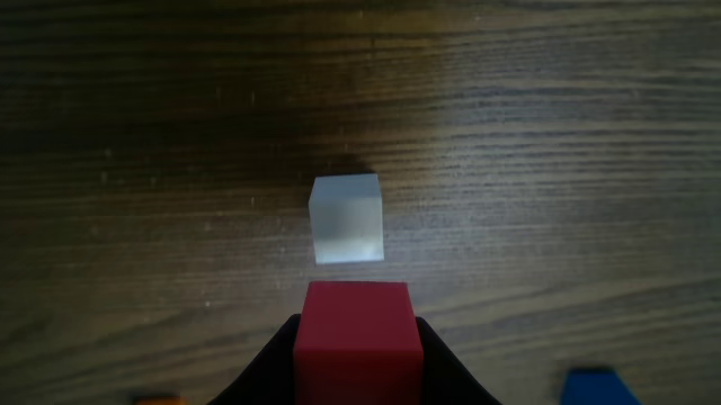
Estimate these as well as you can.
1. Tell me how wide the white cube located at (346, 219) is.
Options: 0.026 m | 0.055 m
0.026 m
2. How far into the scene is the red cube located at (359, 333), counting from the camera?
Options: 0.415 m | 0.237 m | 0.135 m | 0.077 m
0.077 m
